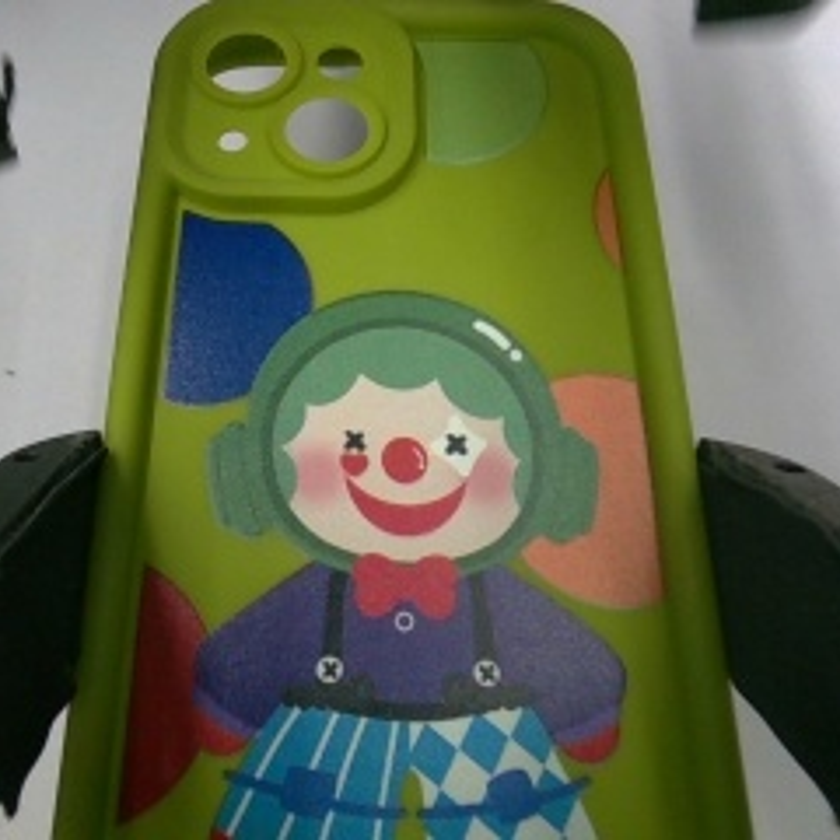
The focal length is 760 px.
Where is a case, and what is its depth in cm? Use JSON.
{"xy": [400, 229], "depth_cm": 9.6}
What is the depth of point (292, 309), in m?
0.092
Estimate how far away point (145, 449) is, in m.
0.086
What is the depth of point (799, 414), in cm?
16.6
